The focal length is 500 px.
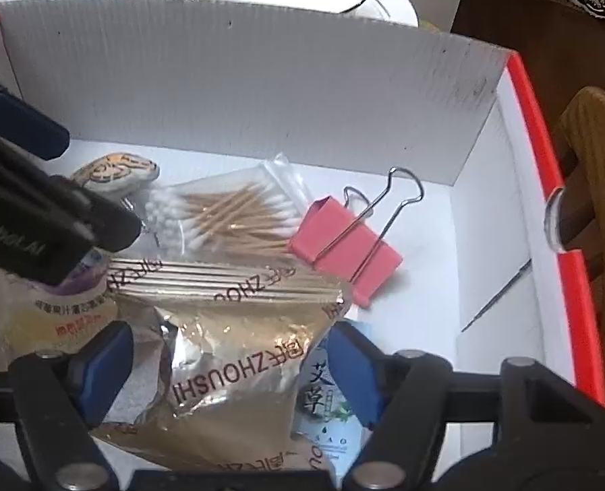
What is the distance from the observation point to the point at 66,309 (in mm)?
174

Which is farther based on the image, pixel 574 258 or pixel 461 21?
pixel 461 21

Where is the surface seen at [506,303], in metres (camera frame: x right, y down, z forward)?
(0.091, 0.026, 0.209)

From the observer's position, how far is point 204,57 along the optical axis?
24.2cm

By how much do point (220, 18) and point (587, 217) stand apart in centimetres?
35.6

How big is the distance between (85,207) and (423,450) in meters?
0.126

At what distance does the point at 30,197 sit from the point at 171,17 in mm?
146

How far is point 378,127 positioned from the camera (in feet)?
0.902

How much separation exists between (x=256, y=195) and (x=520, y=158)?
134 mm

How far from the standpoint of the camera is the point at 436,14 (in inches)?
48.14

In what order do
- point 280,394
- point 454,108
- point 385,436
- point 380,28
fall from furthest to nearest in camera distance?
point 454,108 > point 380,28 > point 280,394 > point 385,436

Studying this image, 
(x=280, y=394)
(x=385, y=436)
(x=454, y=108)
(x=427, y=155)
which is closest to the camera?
(x=385, y=436)

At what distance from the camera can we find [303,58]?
0.240 metres

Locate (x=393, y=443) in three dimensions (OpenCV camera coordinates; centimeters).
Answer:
(1.4, 2.9, 6.8)

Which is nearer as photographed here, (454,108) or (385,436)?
(385,436)

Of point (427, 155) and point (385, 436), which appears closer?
point (385, 436)

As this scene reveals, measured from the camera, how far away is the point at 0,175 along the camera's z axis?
110 mm

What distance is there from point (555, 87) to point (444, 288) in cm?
174.2

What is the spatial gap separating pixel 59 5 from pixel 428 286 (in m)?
0.248

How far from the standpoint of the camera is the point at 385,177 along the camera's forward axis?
308mm

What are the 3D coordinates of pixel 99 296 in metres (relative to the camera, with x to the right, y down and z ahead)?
(-0.076, 0.020, 0.178)

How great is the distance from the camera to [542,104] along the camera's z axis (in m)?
1.578

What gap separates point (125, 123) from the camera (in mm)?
284
